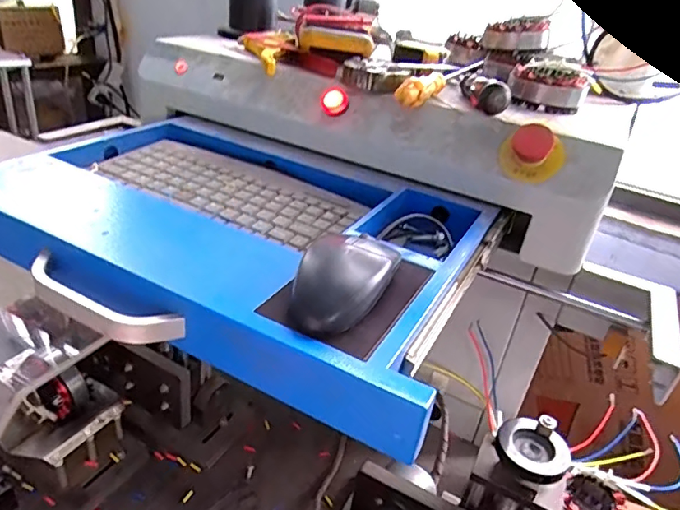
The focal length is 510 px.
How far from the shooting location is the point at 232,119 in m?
0.615

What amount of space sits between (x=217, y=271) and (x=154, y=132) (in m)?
0.318

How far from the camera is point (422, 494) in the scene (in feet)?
1.651

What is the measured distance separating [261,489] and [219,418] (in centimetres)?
11.0

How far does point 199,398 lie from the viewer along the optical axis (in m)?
0.663

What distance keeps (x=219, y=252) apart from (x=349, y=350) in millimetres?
138

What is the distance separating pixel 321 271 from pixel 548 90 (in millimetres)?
397

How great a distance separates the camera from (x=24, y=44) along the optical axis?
1833 millimetres

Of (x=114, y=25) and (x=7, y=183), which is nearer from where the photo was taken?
(x=7, y=183)

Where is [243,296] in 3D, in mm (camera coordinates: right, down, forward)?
(-64, 28, 343)

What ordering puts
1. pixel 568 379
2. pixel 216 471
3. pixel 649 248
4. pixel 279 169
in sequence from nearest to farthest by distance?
1. pixel 279 169
2. pixel 216 471
3. pixel 649 248
4. pixel 568 379

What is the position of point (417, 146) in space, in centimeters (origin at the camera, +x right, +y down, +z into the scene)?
(8.1, -11.4, 53.7)

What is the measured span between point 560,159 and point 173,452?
0.566 metres

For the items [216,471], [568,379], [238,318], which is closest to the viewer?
[238,318]

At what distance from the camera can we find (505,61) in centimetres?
69.4

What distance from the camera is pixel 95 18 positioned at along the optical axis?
1868mm

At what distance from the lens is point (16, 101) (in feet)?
5.494

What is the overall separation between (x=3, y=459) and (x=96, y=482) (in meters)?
0.112

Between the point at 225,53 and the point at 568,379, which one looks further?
the point at 568,379

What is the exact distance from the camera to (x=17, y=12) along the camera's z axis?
1729 millimetres

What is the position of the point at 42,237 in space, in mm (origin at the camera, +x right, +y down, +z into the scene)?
(-226, -13, 390)

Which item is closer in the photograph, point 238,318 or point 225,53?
point 238,318

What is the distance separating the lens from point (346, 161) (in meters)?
0.564
